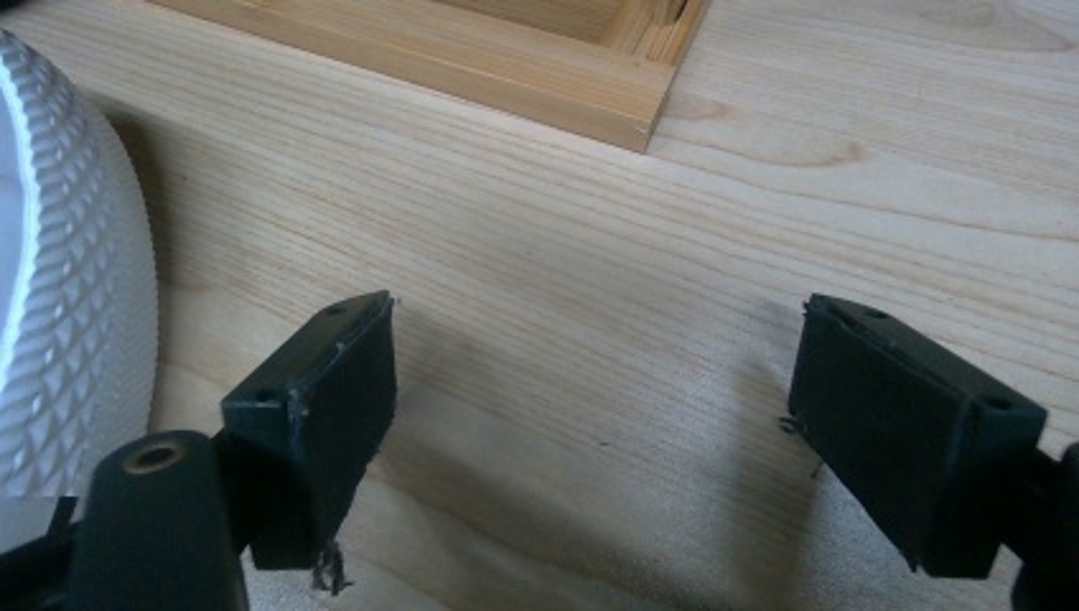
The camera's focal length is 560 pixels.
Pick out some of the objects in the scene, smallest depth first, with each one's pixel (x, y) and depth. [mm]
1. white textured bowl: [77, 273]; 86 mm
2. wooden tray: [601, 70]; 134 mm

